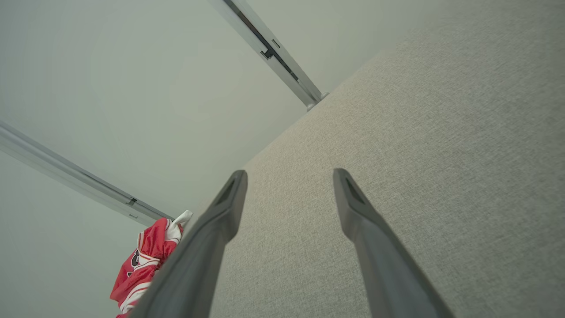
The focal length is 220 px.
> Measure the straight-line distance from the surface at 195,261 to the surface at 494,302. Answer in inches. Answer in JSON.
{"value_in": 7.4}
> Measure the straight-line distance from the surface at 352,22 to the surface at 218,165. Answer in inches. Answer in JSON.
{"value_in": 30.6}
> Measure the straight-line distance from the surface at 148,197 to the surface at 222,26. Answer in inches. Answer in JSON.
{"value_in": 35.6}
> Which object has the greater depth, the surface at 195,261 or the surface at 148,197? Answer in JSON.
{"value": "surface at 148,197"}
> Of the surface at 352,22 and the surface at 218,165, which is a longer way from the camera? Answer in JSON.
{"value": "surface at 218,165"}
